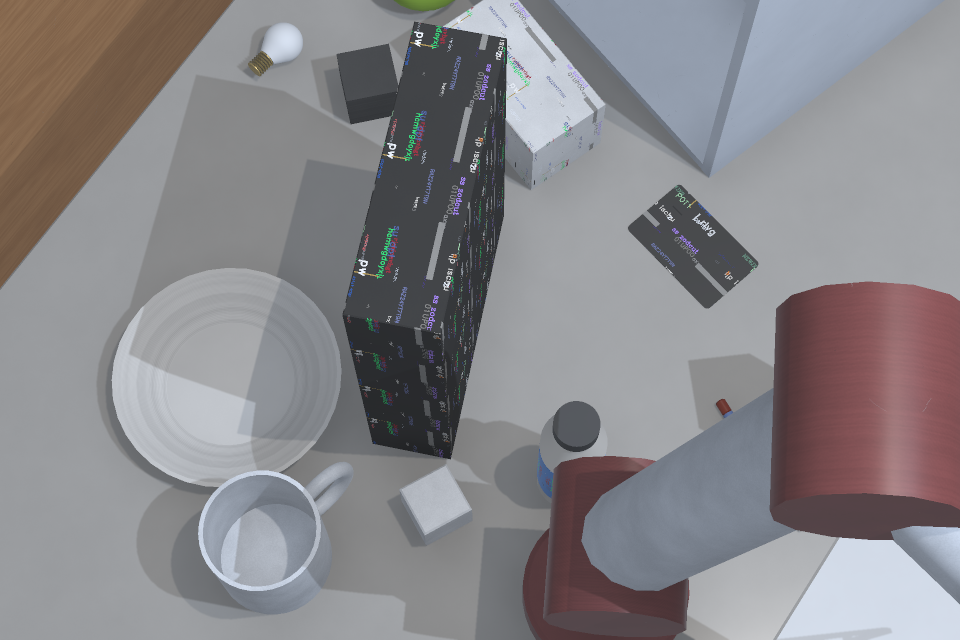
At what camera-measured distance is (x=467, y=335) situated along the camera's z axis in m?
1.21

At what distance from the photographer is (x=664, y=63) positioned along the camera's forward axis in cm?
136.8

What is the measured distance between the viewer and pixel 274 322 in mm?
1302

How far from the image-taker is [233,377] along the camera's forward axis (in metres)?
1.29

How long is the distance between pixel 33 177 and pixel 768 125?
2.253 ft

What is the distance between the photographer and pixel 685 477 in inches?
35.79

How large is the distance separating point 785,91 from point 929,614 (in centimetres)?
100.2

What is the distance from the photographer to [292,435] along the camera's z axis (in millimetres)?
1270

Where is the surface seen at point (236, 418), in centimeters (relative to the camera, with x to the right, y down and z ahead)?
(-17.3, 7.0, 128.3)

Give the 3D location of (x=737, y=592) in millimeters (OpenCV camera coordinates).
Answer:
(177, 188, 1245)

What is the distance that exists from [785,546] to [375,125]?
434mm

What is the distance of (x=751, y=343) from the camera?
130.4 centimetres

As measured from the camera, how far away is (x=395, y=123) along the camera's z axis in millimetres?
1055

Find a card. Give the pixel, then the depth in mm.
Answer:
[693, 246], 1328 mm

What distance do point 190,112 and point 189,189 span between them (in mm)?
63

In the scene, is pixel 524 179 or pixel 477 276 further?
pixel 524 179

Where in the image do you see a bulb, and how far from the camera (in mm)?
(277,47), 1355 mm

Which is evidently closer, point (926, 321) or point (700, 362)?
point (926, 321)

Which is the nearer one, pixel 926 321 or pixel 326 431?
pixel 926 321
